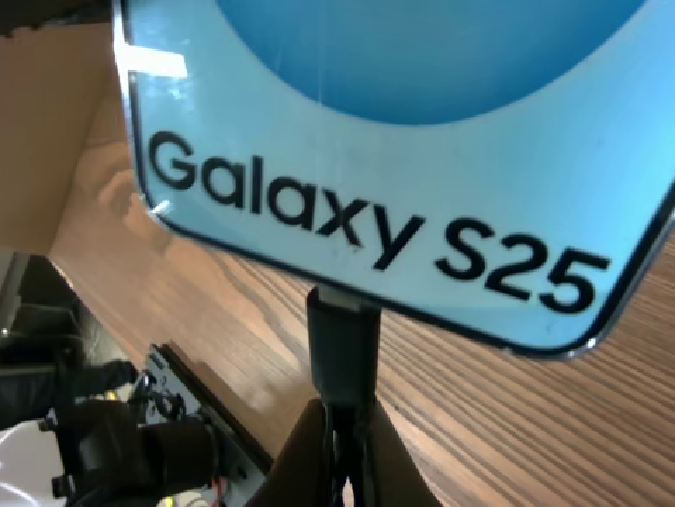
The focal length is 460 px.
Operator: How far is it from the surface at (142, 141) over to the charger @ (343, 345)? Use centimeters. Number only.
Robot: 4.7
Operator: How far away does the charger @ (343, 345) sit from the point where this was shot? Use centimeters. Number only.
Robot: 8.2
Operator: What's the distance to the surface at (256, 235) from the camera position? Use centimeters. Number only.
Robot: 6.7
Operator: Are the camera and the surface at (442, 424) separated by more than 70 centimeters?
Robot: no
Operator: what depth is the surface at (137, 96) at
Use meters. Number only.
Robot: 0.064
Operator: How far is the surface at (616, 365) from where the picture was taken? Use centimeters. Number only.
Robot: 26.0
